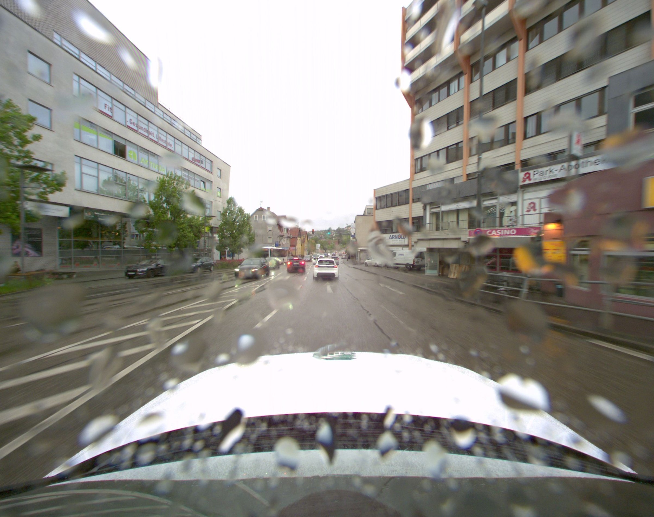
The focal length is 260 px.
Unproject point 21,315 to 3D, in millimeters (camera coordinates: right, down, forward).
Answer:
(-8654, 1585, 7629)

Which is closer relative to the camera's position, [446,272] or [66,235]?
[446,272]

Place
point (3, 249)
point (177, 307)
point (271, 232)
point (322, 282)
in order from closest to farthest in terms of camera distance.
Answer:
point (177, 307) < point (322, 282) < point (3, 249) < point (271, 232)

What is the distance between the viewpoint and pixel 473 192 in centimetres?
2018

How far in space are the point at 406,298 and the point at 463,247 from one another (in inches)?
493

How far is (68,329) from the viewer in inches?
224

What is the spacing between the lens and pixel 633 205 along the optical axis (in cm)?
617

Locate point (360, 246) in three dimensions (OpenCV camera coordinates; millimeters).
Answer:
(7890, -2789, 60699)

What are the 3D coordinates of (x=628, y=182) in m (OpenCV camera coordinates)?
(7.37, -1.83, 6.27)

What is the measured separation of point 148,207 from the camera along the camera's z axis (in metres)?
28.1

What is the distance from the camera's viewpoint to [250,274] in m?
18.6

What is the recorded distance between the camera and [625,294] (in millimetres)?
7776

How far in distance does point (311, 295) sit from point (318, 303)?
1920 mm

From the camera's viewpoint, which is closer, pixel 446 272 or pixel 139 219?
pixel 446 272

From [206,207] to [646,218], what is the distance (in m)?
48.2

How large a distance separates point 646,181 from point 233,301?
1147 centimetres

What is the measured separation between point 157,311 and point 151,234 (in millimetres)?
25973

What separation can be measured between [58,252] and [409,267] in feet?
111

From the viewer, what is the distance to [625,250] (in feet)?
21.3

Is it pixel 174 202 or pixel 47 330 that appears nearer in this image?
pixel 47 330

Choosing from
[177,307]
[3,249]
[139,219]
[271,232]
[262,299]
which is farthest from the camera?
[271,232]

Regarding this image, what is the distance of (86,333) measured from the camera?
540cm

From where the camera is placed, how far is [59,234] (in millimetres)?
23502
